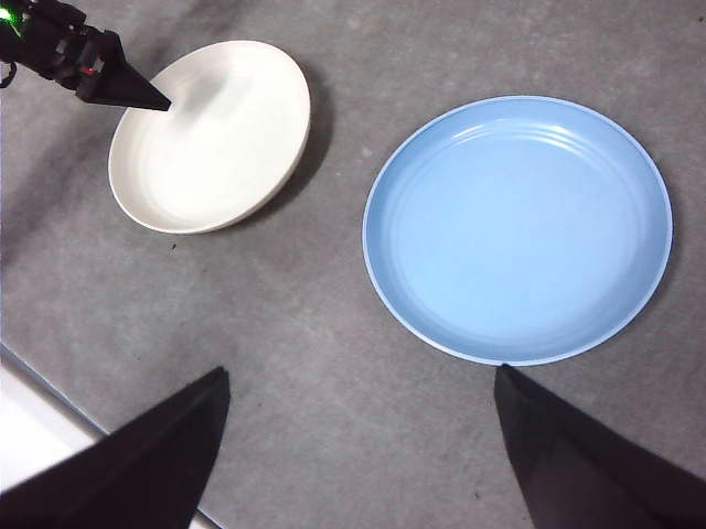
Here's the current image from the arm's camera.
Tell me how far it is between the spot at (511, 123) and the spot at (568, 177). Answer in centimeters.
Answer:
That's roughly 6 centimeters.
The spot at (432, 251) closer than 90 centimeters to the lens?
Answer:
yes
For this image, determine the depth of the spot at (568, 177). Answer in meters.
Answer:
The spot at (568, 177) sits about 0.36 meters away.
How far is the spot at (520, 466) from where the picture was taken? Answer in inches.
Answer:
Roughly 4 inches.
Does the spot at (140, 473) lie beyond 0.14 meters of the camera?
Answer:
no
